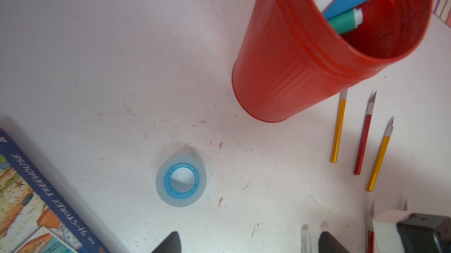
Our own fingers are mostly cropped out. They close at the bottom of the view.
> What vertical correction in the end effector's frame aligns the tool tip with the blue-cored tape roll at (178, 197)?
You'd move 41 mm down.
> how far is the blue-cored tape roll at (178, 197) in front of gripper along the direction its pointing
About 77 mm along the axis.
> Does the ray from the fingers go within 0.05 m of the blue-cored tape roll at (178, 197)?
nope
